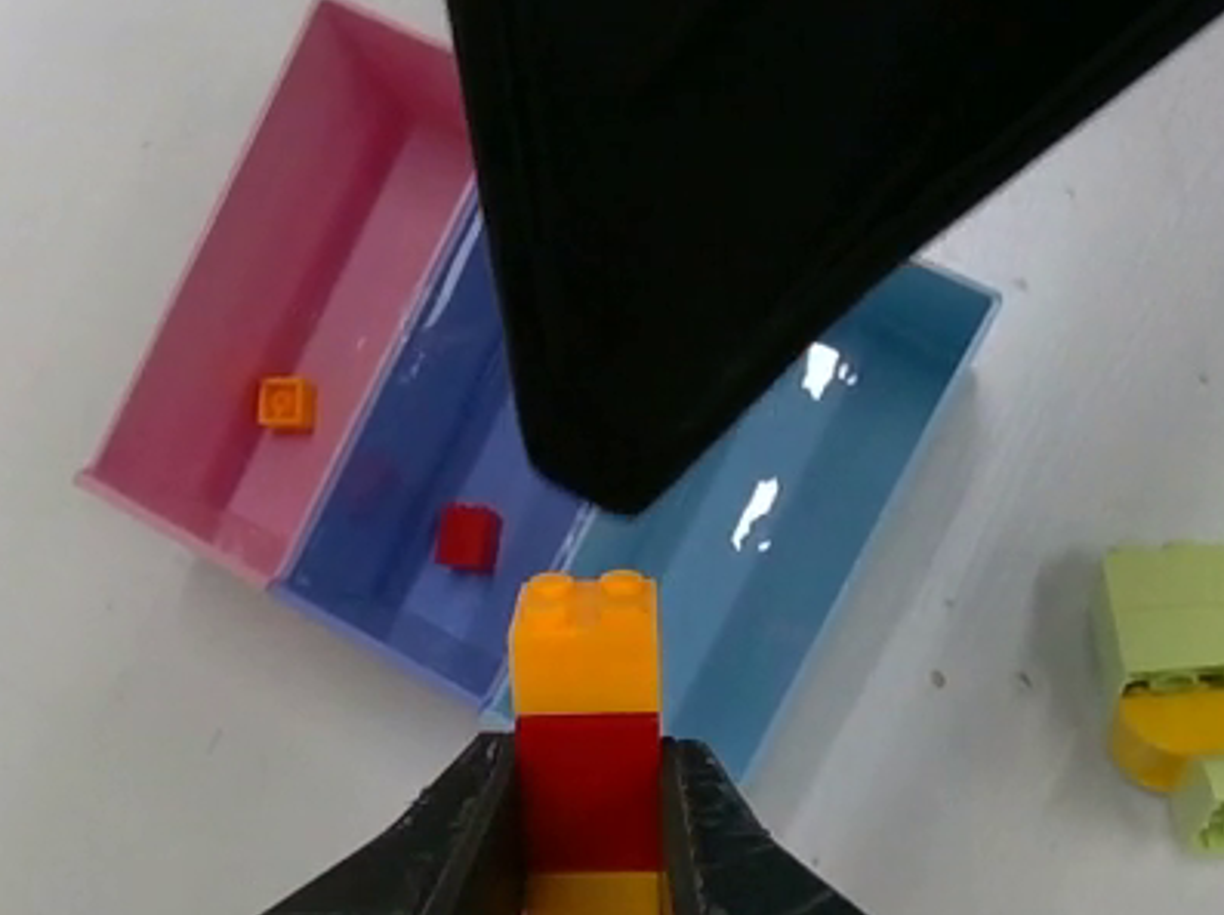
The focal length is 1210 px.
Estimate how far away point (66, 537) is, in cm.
44.9
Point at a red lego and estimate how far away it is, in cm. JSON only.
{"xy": [587, 768], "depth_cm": 13.4}
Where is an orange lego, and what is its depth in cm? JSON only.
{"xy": [1163, 734], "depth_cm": 34.0}
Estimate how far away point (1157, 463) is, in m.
0.38
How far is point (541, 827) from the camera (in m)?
0.11
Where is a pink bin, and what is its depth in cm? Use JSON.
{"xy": [349, 189], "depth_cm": 41.7}
